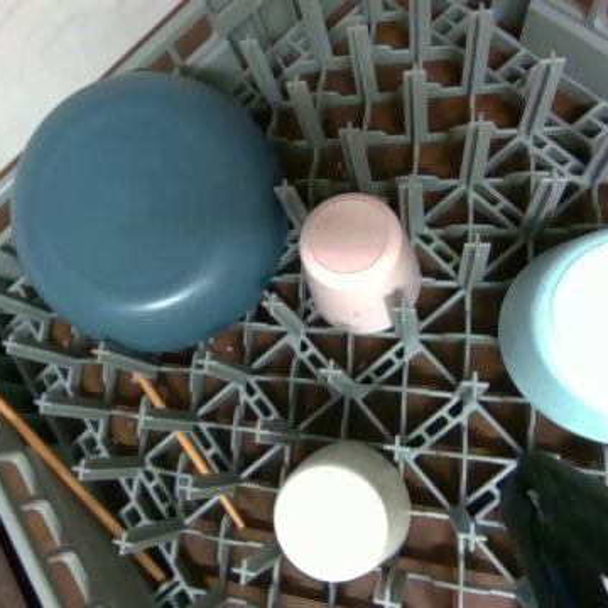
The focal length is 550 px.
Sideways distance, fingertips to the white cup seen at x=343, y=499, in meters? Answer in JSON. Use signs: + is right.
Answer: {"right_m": 0.06}
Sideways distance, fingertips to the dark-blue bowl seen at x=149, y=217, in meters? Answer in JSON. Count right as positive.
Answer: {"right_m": -0.05}
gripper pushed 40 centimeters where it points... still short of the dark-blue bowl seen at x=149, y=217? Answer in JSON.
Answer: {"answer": false}
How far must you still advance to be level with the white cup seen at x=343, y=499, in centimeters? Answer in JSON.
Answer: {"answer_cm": 14}
